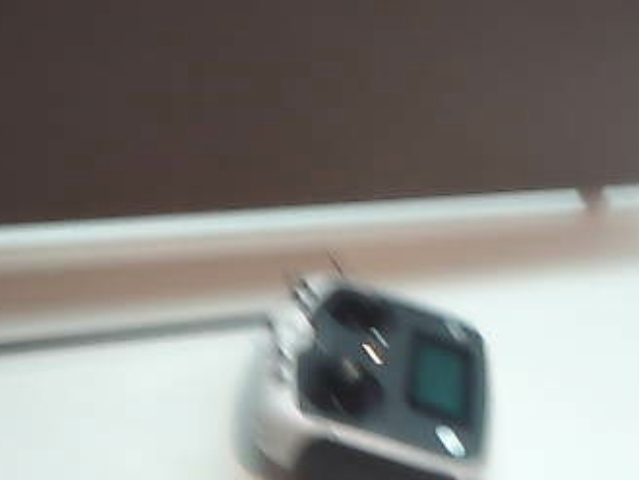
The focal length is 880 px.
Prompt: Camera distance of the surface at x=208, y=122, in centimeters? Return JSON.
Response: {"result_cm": 68.4}

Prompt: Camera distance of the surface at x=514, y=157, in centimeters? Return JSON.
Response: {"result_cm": 82.5}

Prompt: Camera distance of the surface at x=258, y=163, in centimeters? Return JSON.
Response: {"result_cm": 72.7}

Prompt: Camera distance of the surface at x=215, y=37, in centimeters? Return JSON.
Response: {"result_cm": 64.1}

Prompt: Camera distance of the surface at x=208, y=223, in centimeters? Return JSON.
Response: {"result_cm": 78.4}

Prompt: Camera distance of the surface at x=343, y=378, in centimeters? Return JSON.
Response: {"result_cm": 54.0}

